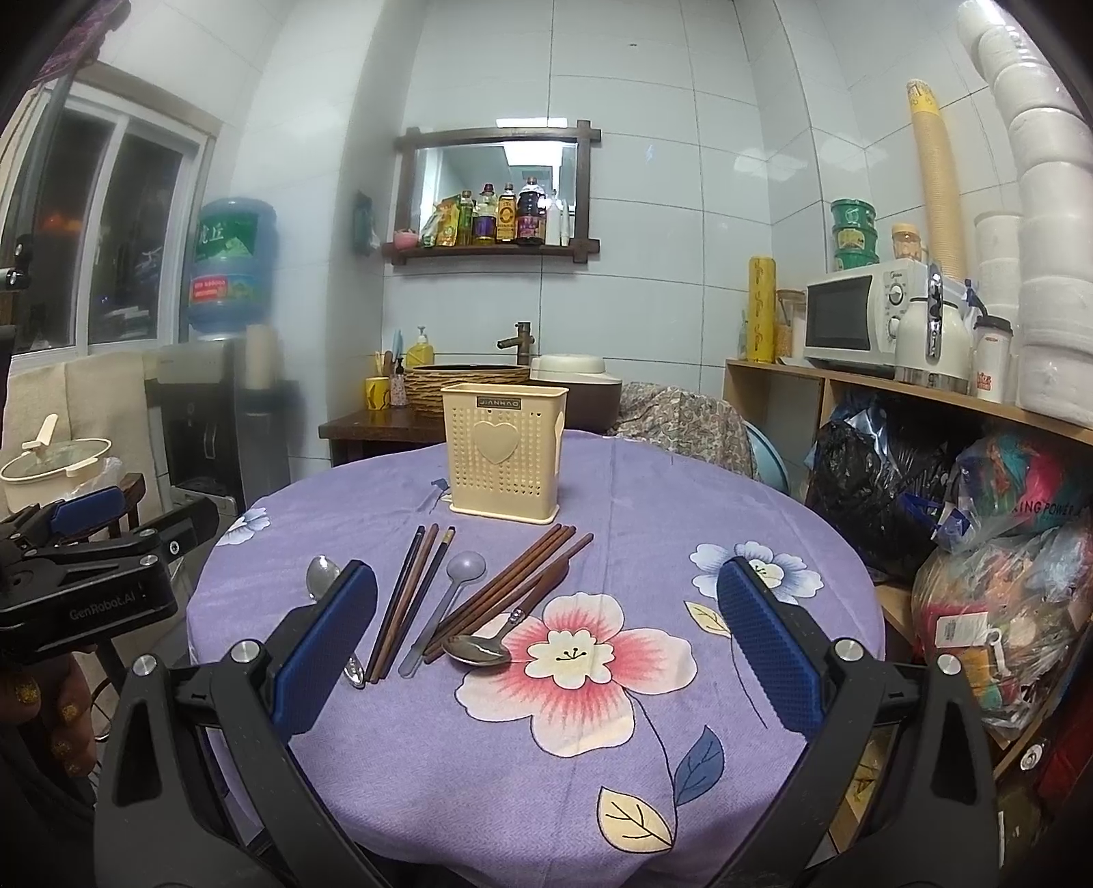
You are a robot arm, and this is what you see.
Before I do anything, I need to know how wide the cream perforated utensil holder is.
Options: 9.5 cm | 6.7 cm | 13.5 cm
13.5 cm
From the camera's point of view, is the purple floral cloth or the steel spoon at (x=468, y=565) farther away?
Options: the purple floral cloth | the steel spoon
the steel spoon
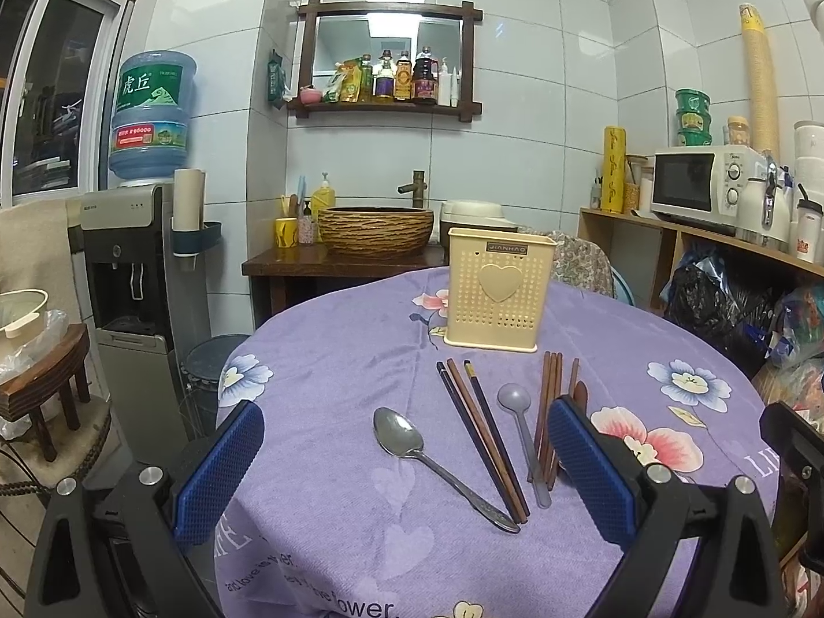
Before I do anything, I need to know how wide the woven basin is.
Options: 21.0 cm | 29.5 cm | 14.9 cm
14.9 cm
From the camera's point of view, is the woven basin or the cream perforated utensil holder farther away?
Options: the woven basin | the cream perforated utensil holder
the woven basin
